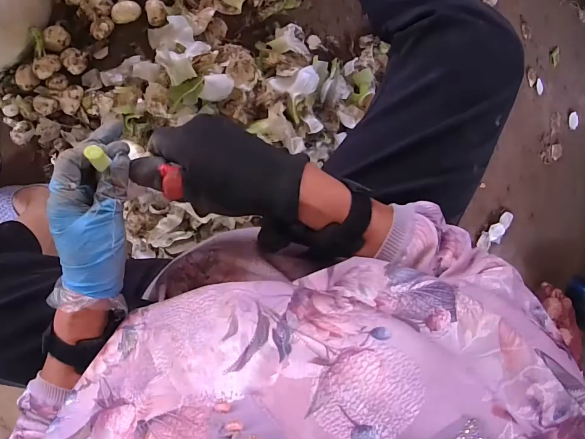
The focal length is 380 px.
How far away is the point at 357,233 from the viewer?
27.8 cm

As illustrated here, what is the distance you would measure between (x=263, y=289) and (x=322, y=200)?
0.074m

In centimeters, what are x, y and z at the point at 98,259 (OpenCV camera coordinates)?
(-13.5, 3.1, 24.1)

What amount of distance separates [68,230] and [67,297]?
5.8 centimetres

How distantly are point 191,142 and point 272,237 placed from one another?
11.2 cm

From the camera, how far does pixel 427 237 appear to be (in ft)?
0.918

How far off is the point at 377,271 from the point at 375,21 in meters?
0.345

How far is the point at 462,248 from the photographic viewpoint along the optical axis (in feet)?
0.973

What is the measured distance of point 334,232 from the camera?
27.4 cm

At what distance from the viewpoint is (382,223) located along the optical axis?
284 millimetres

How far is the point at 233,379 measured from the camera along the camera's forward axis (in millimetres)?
222

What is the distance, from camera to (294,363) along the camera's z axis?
215 mm

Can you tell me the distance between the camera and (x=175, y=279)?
0.319m

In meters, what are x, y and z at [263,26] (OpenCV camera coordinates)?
(-0.034, -0.323, 0.584)

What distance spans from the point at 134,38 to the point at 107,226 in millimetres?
480

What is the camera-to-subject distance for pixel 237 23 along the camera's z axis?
22.94 inches

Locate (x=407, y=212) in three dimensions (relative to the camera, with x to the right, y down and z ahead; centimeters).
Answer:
(9.5, -0.4, 30.1)
